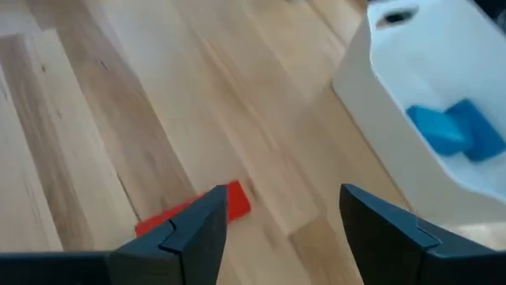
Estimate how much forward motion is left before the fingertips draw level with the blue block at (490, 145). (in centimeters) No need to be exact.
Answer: around 16 cm
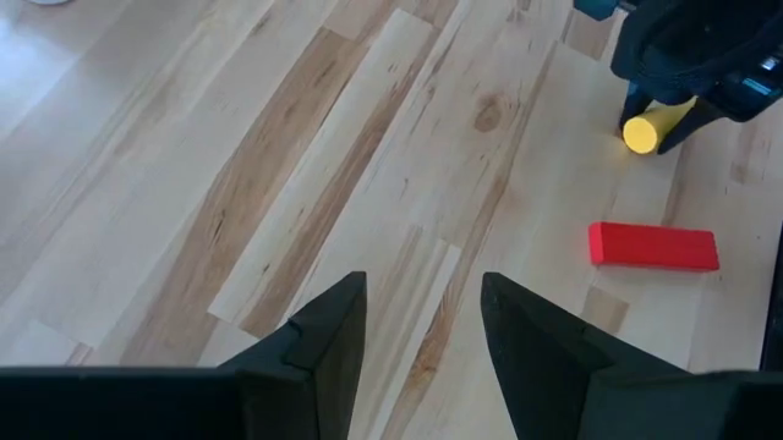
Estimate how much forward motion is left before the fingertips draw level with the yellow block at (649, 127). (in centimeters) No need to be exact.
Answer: around 20 cm
